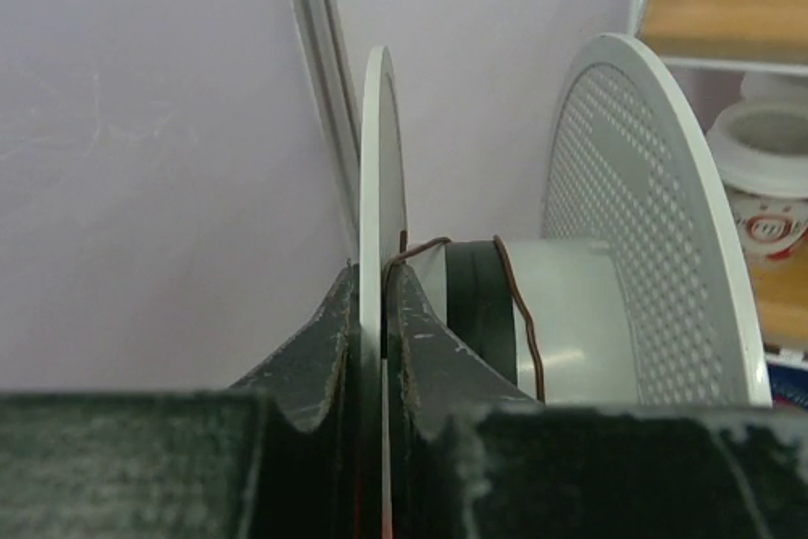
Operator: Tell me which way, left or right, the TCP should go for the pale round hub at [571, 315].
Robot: right
